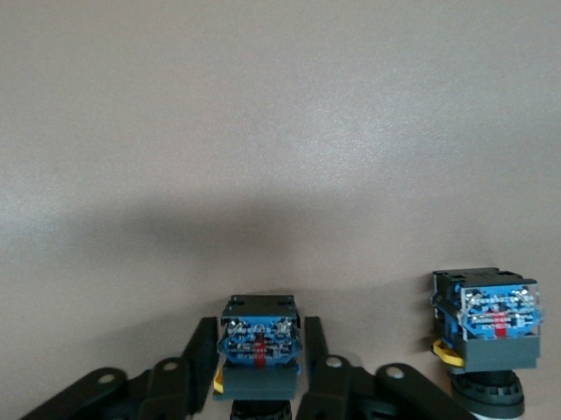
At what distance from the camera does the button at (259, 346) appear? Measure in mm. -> 144 mm
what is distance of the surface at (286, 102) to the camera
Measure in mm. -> 159 mm
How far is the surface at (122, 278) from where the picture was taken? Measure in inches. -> 6.6 in
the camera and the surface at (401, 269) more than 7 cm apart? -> Yes
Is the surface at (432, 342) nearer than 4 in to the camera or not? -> No
